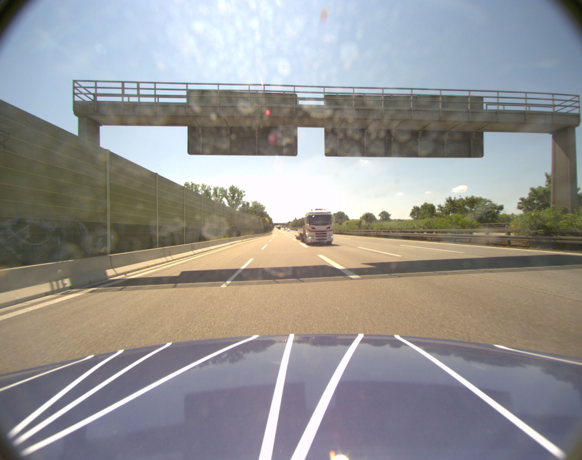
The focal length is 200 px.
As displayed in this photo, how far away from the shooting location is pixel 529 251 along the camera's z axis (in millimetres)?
11352

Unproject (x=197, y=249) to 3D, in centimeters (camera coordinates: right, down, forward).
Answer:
(-733, 135, 1586)

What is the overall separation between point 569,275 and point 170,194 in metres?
20.6

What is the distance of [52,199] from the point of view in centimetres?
754

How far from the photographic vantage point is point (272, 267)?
9.22m

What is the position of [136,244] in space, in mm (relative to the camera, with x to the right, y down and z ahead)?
(-9062, 703, 11924)

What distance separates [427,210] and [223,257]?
174 ft

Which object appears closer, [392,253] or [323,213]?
[392,253]

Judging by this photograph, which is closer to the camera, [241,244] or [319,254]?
[319,254]

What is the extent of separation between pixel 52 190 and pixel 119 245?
379 cm

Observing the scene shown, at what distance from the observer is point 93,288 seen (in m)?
6.81

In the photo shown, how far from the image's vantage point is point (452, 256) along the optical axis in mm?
10759

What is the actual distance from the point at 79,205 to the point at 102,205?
1.11 meters

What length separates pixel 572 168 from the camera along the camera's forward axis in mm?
10810

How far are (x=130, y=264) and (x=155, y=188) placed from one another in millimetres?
6907

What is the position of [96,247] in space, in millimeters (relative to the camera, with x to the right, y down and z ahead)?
(-8897, 673, 9313)

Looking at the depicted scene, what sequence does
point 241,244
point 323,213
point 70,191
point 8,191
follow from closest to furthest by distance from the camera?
point 8,191
point 70,191
point 323,213
point 241,244

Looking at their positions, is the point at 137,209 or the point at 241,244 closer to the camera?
the point at 137,209

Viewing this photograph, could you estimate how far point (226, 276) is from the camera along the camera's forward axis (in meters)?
7.70

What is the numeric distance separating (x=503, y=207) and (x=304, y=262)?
43.9 metres

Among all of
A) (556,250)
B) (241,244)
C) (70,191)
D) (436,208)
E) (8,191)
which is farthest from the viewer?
(436,208)

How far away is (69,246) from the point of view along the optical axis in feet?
26.7

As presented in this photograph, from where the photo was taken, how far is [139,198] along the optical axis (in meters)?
12.2
